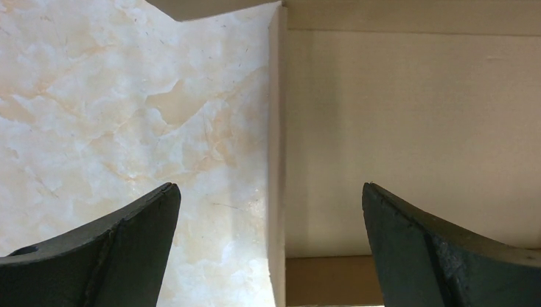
The camera is separated from the surface at (188, 297) by 260 millimeters.
Given the surface at (270, 52) and the surface at (436, 274), the farther one from the lens is the surface at (270, 52).
The distance between the lens and the surface at (537, 45) is 243 millimeters.
The surface at (268, 144) is at a depth of 240 millimeters.
